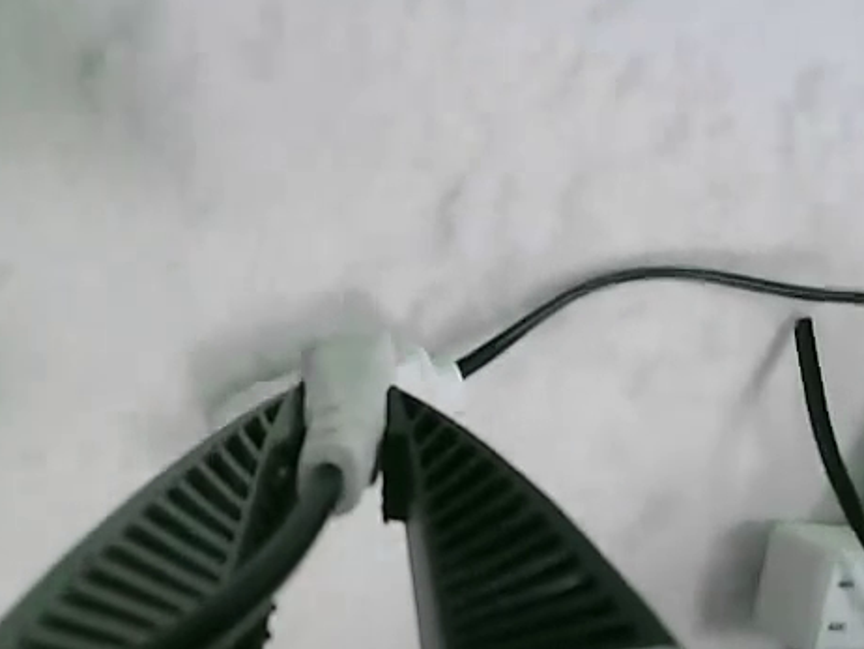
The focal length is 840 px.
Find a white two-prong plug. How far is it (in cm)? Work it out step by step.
Location: (345, 384)
Edges: (305, 421), (384, 424)
Size in the image = sqrt((384 - 305)**2 + (424 - 421)**2) = 79 px
Real size ~ 1.2 cm
Distance from the camera = focal length * real size / size in the image = 840 * 1.2 / 79 = 12.8 cm
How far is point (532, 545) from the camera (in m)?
0.096
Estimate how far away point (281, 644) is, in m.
0.203
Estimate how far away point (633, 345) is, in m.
0.226
